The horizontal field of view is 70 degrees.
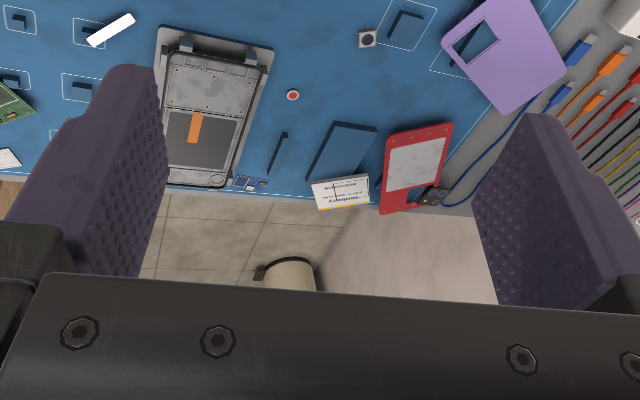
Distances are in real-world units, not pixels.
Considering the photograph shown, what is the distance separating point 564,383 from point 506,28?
0.411 meters

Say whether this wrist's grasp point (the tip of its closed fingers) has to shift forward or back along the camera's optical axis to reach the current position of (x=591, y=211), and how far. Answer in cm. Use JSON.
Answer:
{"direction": "back", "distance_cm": 3.2}

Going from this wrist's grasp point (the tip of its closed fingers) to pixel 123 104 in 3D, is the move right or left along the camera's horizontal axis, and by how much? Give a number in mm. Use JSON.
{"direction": "left", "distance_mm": 47}

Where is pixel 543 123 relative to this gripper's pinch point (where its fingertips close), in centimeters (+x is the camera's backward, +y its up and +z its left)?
(1.2, 0.4, -5.3)

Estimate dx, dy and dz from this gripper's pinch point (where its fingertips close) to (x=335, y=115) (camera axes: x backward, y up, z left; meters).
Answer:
(-0.335, 0.070, -0.012)

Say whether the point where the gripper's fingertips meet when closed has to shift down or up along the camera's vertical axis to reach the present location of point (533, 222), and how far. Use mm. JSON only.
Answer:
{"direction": "down", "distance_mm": 21}

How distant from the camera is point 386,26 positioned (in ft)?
1.296

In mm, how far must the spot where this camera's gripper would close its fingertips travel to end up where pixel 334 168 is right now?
388

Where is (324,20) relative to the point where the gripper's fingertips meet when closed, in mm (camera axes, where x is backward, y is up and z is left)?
(-249, 133, 1)

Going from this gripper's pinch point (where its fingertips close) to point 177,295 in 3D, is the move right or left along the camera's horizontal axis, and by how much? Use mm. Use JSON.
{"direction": "left", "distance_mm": 24}

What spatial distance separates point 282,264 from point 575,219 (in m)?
2.132

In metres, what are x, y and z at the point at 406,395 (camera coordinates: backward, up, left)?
(-0.060, -0.026, -0.011)

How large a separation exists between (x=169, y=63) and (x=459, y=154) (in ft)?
1.187

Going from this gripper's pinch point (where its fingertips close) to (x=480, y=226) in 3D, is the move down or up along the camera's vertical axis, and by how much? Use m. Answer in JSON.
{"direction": "down", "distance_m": 0.024}

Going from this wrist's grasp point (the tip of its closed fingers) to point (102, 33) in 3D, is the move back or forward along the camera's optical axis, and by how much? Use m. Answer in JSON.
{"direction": "forward", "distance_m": 0.212}

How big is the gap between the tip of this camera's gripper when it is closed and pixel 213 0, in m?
0.270

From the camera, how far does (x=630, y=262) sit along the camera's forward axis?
3.53 inches

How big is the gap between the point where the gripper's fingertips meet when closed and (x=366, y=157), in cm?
40.1

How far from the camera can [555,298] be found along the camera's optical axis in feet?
0.328

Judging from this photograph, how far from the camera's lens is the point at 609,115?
0.564 m
